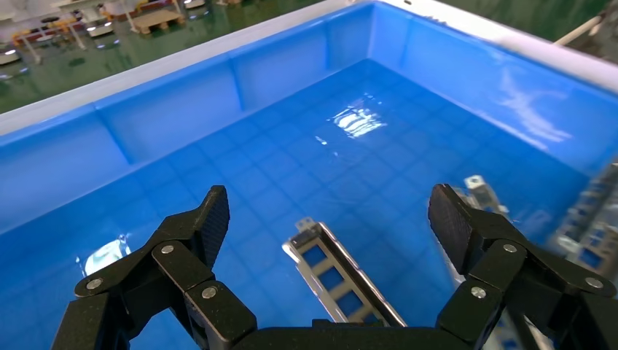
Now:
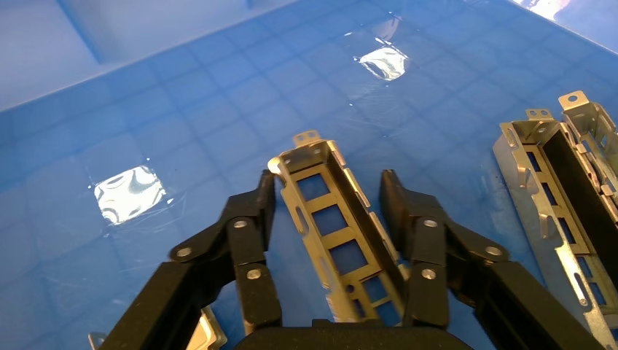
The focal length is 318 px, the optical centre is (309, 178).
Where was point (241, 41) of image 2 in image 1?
[239, 136]
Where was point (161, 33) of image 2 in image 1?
[177, 136]
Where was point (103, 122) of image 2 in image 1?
[136, 211]
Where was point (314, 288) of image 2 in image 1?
hidden
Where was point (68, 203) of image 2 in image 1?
hidden
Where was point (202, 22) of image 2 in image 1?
[208, 124]
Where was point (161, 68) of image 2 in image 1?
[177, 162]
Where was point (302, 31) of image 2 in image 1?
[285, 126]
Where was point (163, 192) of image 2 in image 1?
hidden
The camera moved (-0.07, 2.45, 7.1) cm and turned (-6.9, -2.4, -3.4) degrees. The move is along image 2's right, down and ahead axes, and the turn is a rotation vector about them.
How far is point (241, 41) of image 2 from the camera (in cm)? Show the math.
In image 1: (239, 136)
Lens distortion: small
Corrected for the turn = (239, 136) rotated by (6.9, 2.4, 3.4) degrees = (255, 93)
Shift in y = 93 - 41 = 52 px
Pixels from centre = 93 - 178 = -85 px
Depth = (focal length * move down - pixels from centre * move ahead) / shift = (318 * 2.45 - (-85) * 7.1) / 52 = (779.1 - (-603.5)) / 52 = 1382.6 / 52 = 26.6 cm
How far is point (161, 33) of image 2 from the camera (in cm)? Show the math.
In image 1: (177, 136)
Lens distortion: small
Corrected for the turn = (177, 136) rotated by (6.9, 2.4, 3.4) degrees = (193, 90)
Shift in y = 90 - 33 = 57 px
Pixels from centre = 90 - 178 = -88 px
Depth = (focal length * move down - pixels from centre * move ahead) / shift = (318 * 2.45 - (-88) * 7.1) / 57 = (779.1 - (-624.8)) / 57 = 1403.9 / 57 = 24.6 cm
